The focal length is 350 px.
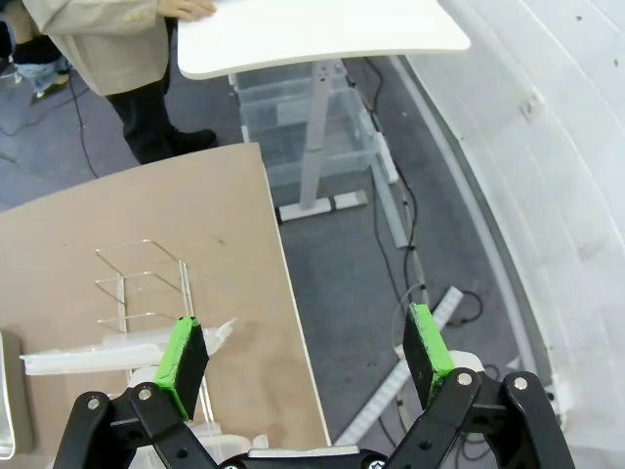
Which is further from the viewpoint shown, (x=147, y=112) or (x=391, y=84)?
(x=391, y=84)

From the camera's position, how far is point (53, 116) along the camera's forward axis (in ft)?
5.620

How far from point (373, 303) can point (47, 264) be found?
124.4cm

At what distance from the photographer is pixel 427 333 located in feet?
0.373

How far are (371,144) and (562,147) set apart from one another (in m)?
0.940

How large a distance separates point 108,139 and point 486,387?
2028mm

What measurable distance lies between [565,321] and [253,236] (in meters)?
1.241

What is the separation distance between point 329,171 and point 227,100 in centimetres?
70.1

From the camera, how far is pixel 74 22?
0.499 m

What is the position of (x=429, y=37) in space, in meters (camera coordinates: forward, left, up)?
(0.663, -0.247, 0.444)

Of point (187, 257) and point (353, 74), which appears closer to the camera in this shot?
point (187, 257)

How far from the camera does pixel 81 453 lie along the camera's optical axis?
0.062m

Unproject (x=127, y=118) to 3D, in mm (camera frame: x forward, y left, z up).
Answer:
(921, 569, 367)

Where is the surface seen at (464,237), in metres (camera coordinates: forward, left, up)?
(1.602, -0.708, 0.013)

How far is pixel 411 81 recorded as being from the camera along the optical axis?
2.041 m

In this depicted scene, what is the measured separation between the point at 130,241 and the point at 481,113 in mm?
1510

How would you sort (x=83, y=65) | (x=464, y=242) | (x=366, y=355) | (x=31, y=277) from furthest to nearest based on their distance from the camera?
1. (x=464, y=242)
2. (x=366, y=355)
3. (x=83, y=65)
4. (x=31, y=277)

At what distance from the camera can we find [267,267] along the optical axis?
439 mm

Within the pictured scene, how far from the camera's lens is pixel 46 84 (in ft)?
6.021

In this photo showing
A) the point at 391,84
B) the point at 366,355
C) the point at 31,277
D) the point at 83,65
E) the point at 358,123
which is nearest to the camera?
the point at 31,277

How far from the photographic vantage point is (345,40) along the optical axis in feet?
2.097

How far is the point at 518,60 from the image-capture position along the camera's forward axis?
1105 millimetres

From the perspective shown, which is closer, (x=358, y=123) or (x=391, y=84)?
(x=358, y=123)
